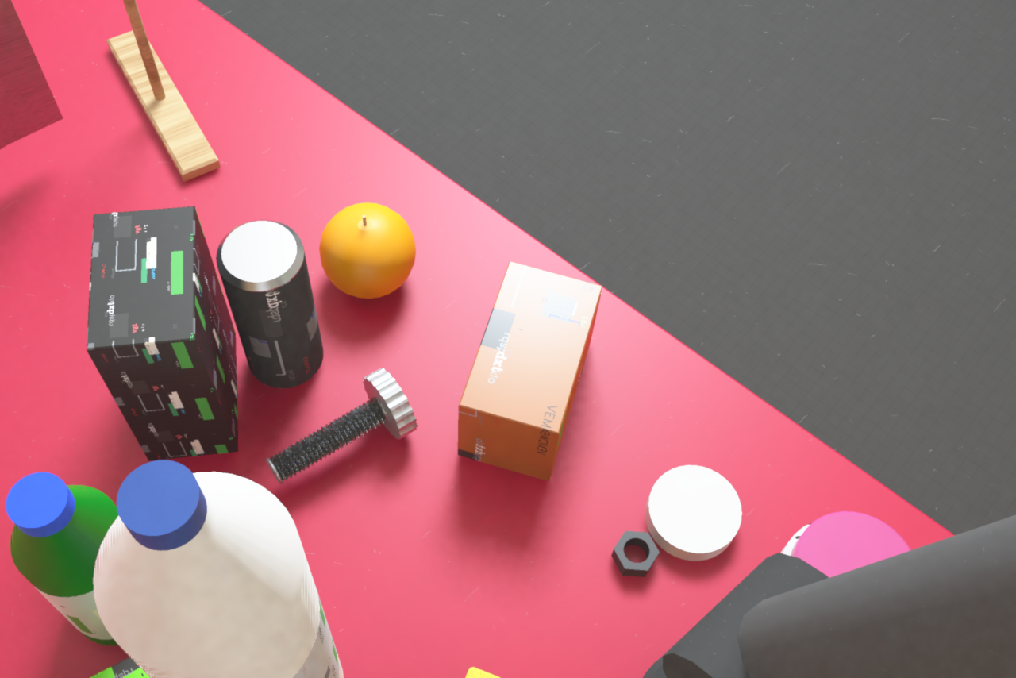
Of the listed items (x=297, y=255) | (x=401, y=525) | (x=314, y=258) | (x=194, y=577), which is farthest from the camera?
(x=314, y=258)

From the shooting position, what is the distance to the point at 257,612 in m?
0.46

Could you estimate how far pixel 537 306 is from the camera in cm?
74.3

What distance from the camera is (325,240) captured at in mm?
793

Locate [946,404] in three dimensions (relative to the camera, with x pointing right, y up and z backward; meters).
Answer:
(0.584, -0.087, -1.503)

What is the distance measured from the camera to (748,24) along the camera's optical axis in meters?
1.84

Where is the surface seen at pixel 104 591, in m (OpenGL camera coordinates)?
(-0.166, -0.104, -0.465)

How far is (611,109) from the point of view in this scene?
1.74 meters

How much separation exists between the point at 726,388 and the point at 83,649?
458mm

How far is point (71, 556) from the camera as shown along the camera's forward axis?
587 mm

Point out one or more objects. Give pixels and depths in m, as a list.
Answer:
- cap [693,513]: 0.740 m
- box [527,371]: 0.718 m

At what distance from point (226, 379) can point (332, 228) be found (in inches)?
5.17

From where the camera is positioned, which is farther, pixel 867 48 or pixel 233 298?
pixel 867 48

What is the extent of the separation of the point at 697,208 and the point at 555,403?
999mm

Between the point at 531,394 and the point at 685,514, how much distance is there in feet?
0.43

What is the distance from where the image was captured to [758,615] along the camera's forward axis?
50.0cm

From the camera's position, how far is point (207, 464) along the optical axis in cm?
75.8

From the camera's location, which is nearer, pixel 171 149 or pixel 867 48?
pixel 171 149
